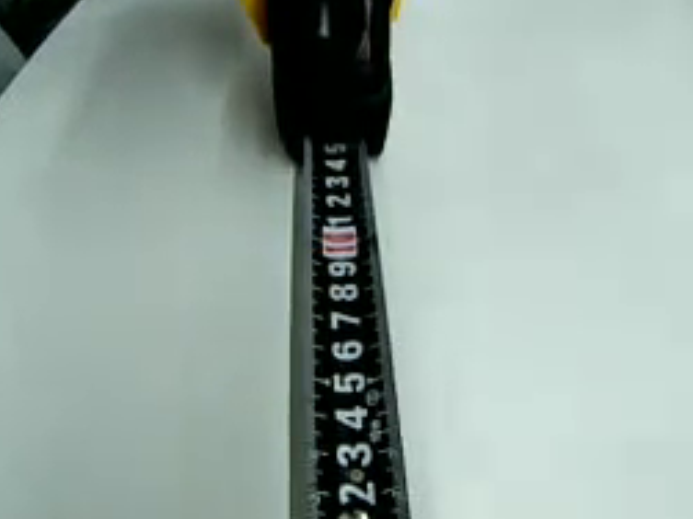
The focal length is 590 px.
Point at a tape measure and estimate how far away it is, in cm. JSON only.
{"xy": [352, 506], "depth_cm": 12.3}
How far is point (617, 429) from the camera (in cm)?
14.9
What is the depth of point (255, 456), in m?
0.145
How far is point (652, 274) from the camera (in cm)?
18.7
